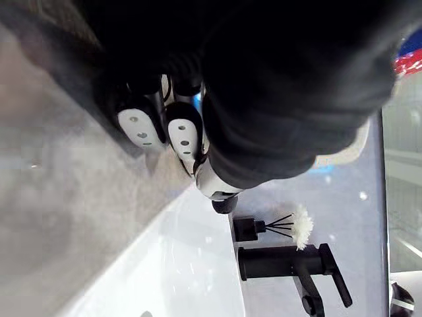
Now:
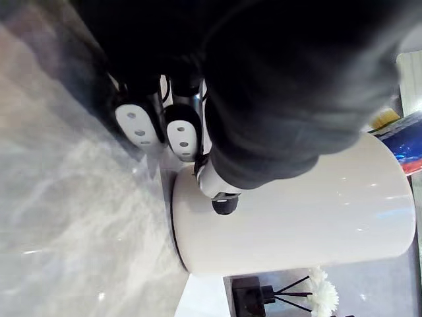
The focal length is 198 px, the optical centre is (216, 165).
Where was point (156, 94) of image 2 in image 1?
on the gripper
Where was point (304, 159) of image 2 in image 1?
on the gripper
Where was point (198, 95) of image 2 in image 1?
on the gripper
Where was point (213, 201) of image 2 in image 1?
on the gripper
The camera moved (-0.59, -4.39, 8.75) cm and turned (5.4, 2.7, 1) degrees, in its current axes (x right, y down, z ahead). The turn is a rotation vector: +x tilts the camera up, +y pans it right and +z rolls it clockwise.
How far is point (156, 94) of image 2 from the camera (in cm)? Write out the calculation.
Same point in image 1: it moves with the camera, so can't triangulate
Estimated depth ≈ 9.5 cm
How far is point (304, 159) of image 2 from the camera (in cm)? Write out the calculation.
Same point in image 1: it moves with the camera, so can't triangulate
Estimated depth ≈ 6.5 cm
